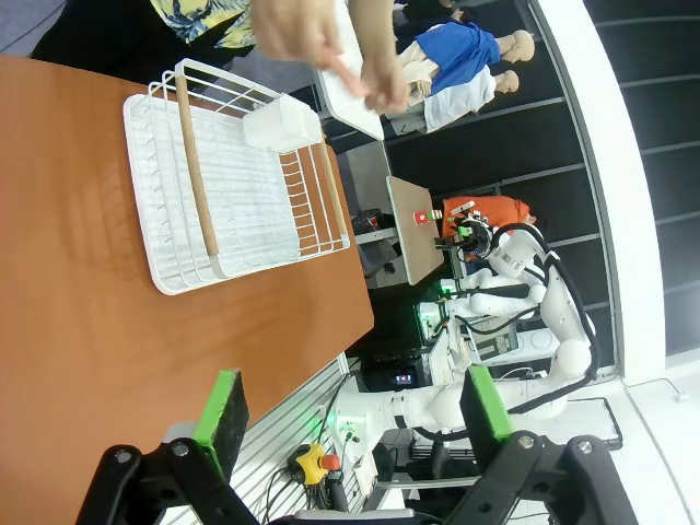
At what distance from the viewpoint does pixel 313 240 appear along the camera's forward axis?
0.987 metres

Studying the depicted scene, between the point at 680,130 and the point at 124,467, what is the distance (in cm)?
569.7

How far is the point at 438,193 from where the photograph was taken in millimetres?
4854

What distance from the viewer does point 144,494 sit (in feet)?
0.291

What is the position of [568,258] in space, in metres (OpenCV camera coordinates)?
(2.663, -0.121, 4.336)

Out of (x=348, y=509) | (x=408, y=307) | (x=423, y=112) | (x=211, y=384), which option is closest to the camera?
(x=211, y=384)

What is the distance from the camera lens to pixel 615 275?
13.184 ft

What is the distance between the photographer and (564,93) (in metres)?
4.005

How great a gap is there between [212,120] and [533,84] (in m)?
4.683

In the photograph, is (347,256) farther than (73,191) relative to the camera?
Yes

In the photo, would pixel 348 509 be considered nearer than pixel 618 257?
Yes

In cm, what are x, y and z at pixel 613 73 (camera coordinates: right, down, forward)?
(317.6, -235.0, 361.6)

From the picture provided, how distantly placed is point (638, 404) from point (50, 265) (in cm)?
485.1

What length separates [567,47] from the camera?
147.68 inches

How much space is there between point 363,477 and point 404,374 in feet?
5.404

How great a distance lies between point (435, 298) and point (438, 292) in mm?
65

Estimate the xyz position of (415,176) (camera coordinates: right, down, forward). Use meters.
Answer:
(0.833, -1.173, 4.922)

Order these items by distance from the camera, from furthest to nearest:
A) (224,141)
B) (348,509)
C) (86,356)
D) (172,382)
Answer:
1. (348,509)
2. (224,141)
3. (172,382)
4. (86,356)

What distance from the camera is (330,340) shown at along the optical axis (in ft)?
3.169

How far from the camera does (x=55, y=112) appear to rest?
37.8 centimetres

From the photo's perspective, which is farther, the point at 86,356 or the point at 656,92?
the point at 656,92

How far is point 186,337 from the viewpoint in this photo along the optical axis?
0.547m

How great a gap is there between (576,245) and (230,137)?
4.636 metres
